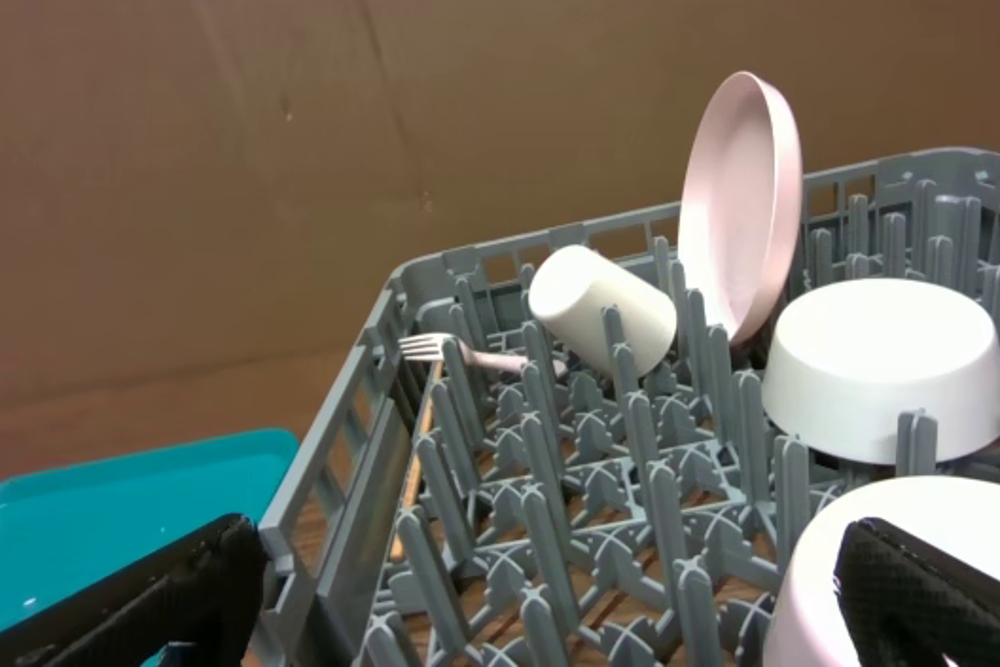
To line up with the white bowl near (885, 351), the gripper must shift right.
The remaining forward travel before the fingers are even with the white bowl near (885, 351) is 184 millimeters.
